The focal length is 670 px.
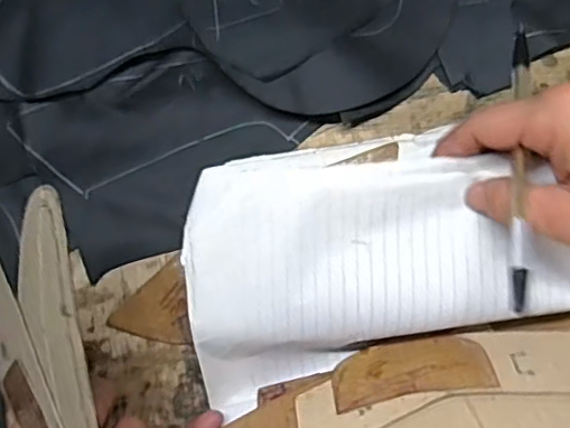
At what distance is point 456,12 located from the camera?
389 mm

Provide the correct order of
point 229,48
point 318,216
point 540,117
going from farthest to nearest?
point 229,48 > point 318,216 > point 540,117

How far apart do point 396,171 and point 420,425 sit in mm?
117

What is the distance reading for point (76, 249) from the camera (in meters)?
0.383

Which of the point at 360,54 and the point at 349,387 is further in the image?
the point at 360,54

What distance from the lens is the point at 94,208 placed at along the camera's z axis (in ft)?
1.262

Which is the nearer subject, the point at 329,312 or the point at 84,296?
the point at 329,312

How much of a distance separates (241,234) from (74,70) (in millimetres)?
168

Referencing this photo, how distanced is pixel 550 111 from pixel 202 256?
0.523 ft

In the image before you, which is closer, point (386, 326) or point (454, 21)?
point (386, 326)

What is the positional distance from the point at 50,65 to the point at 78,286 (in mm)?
130

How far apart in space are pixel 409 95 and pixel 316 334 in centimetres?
15.8

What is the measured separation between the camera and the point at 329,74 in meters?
0.379

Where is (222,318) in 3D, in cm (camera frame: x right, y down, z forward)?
(-2.9, 4.8, 30.9)

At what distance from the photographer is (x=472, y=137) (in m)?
0.285

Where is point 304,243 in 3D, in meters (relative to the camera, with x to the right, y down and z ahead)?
(0.009, 0.013, 0.301)

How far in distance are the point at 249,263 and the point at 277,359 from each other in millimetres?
65

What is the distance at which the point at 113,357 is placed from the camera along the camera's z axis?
37.1cm

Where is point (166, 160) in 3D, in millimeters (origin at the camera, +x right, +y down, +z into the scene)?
(-69, -31, 390)

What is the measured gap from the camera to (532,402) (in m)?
0.307

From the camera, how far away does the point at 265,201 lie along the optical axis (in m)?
0.298

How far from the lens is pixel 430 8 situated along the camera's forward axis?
1.277 feet

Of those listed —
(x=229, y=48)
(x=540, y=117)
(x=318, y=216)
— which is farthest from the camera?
(x=229, y=48)
